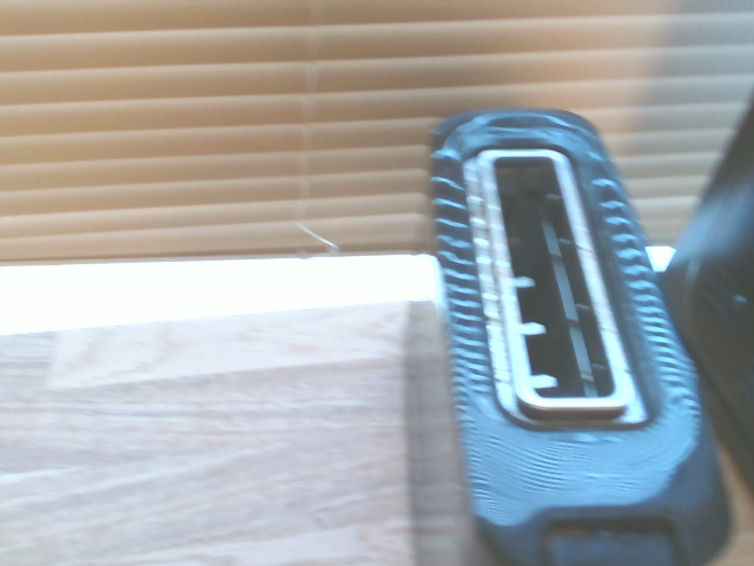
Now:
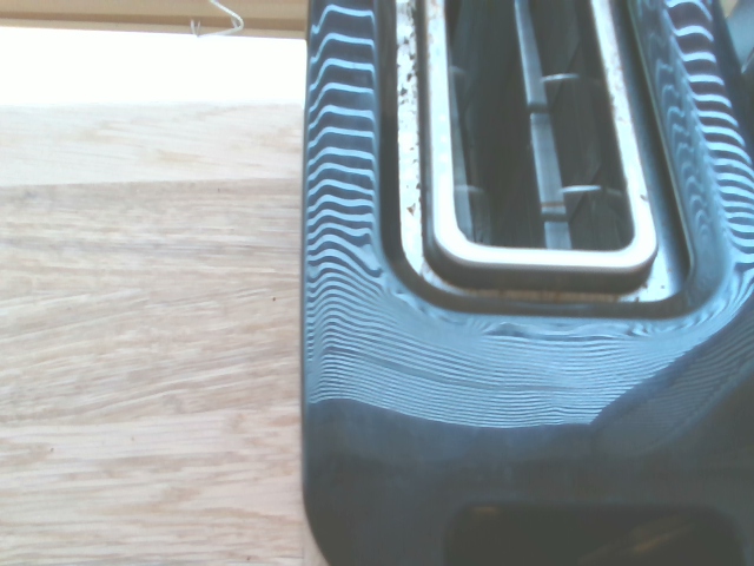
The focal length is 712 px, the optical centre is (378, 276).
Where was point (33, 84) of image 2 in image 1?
[199, 301]
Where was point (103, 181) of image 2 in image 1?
[254, 367]
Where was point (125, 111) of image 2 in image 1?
[264, 317]
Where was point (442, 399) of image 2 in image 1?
[531, 474]
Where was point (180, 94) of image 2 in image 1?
[300, 303]
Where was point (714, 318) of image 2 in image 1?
[661, 430]
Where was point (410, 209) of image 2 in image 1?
[502, 381]
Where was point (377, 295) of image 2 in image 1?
[493, 425]
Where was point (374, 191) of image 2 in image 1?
[483, 373]
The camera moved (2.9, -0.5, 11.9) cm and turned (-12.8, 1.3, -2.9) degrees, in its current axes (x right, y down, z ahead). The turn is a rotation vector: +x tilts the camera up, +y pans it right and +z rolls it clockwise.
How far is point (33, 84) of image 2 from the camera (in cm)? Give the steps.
In image 1: (199, 301)
Lens distortion: small
With the camera's turn undone = (199, 301) rotated by (12.8, -1.3, 2.9) degrees = (181, 130)
Disparity in x = 181 - 33 = 148 px
Pixels from centre = 181 - 378 = -197 px
Depth = (focal length * move right - pixels from centre * move ahead) / disparity = (712 * 2.9 - (-197) * 11.9) / 148 = (2064.8 - (-2344.3)) / 148 = 4409.1 / 148 = 29.8 cm
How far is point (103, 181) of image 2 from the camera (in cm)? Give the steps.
In image 1: (254, 367)
Lens distortion: small
With the camera's turn undone = (254, 367) rotated by (12.8, -1.3, 2.9) degrees = (237, 201)
Disparity in x = 237 - 103 = 134 px
Pixels from centre = 237 - 378 = -141 px
Depth = (focal length * move right - pixels from centre * move ahead) / disparity = (712 * 2.9 - (-141) * 11.9) / 134 = (2064.8 - (-1677.9)) / 134 = 3742.7 / 134 = 27.9 cm
